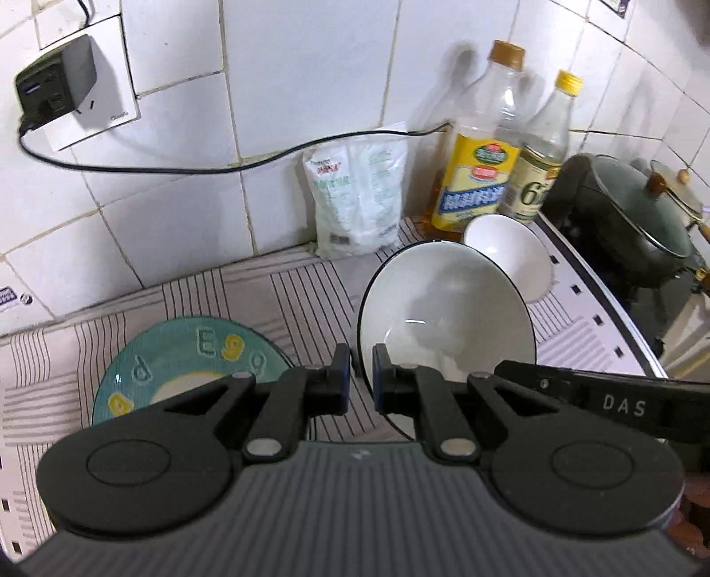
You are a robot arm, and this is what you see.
**Question:** What is the depth value of the striped mat at (275,293), in cm?
**Answer:** around 36.3 cm

**Question:** How far away from the viewer does the teal plate at (178,355) sit, in cm?
**Answer:** around 27.7 cm

**Question:** Which is closer to the camera if you compare the black-rimmed white bowl at (448,306) and pixel (182,306)?
**Answer:** the black-rimmed white bowl at (448,306)

**Question:** how far is the teal plate at (178,355) from pixel (309,70) in real life
Measure in cm.
**Answer:** around 29.1 cm

**Question:** What distance separates pixel (459,107) from the camera, in cm?
**Answer:** around 30.1 cm

**Question:** depth of pixel (215,156)
Measure in cm.
**Answer:** around 28.5 cm

**Question:** Tell me the distance from the camera to pixel (396,147). Measure in cm.
**Answer:** around 32.7 cm

